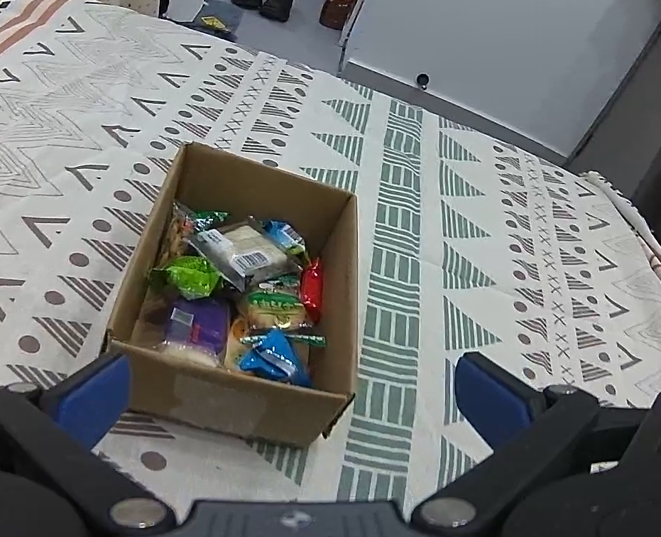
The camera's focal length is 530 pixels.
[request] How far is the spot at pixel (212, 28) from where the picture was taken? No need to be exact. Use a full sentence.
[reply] Relative to the camera, the spot at pixel (212, 28) sits at a depth of 163 cm.
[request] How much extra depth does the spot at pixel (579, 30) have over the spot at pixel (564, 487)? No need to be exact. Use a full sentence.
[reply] From the camera, the spot at pixel (579, 30) is more distant than the spot at pixel (564, 487) by 141 cm.
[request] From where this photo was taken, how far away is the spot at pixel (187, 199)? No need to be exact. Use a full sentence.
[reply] The range from the camera to the spot at pixel (187, 199) is 44 cm.
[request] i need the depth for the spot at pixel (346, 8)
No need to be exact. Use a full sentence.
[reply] The range from the camera to the spot at pixel (346, 8) is 185 cm.
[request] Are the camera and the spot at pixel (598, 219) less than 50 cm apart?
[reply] no
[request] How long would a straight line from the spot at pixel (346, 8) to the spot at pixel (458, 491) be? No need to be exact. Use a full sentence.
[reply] Measured point to point, the spot at pixel (346, 8) and the spot at pixel (458, 491) are 206 cm apart.
